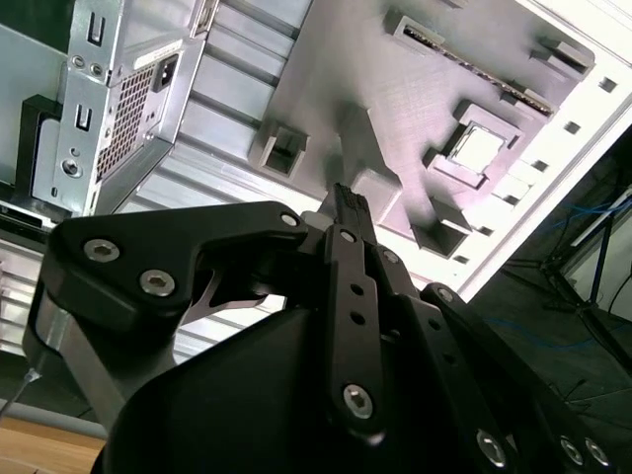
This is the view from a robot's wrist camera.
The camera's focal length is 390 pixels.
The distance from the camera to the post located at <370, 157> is 0.23 m.
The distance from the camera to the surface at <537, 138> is 0.34 m.
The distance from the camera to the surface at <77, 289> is 0.07 m.
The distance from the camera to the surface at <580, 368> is 1.81 m.
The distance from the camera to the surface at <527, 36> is 0.29 m.
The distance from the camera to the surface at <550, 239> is 1.39 m.
